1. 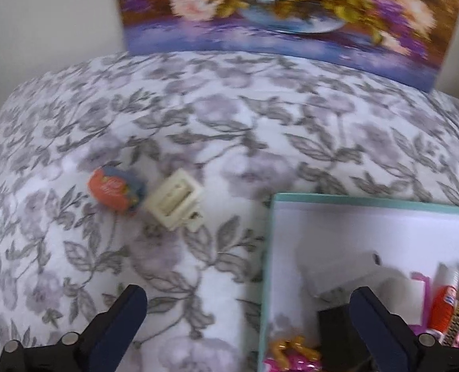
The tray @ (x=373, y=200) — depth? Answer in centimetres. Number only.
20.3

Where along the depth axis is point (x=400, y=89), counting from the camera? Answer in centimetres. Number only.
32.2

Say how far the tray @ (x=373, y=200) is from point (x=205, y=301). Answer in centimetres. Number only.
18.3

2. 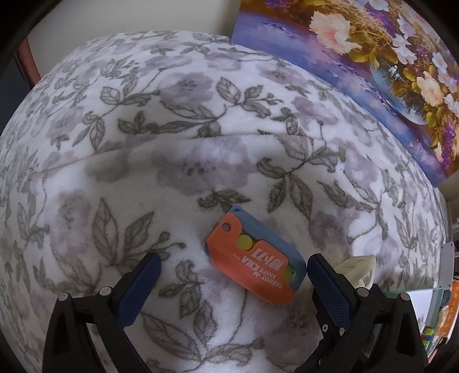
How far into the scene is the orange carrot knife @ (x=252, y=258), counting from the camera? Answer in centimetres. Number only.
10.1

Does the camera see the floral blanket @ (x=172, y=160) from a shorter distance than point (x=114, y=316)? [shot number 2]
no

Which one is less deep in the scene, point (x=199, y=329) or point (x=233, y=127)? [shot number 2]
point (x=199, y=329)

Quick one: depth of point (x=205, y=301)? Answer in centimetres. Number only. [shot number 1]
19.8

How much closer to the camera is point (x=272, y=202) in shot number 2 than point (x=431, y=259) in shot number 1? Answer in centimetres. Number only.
5.3

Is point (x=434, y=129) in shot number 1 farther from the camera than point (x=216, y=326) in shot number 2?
yes

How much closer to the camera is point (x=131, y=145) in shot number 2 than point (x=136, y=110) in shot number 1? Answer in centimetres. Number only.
19.5

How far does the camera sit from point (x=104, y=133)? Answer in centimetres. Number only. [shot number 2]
13.0

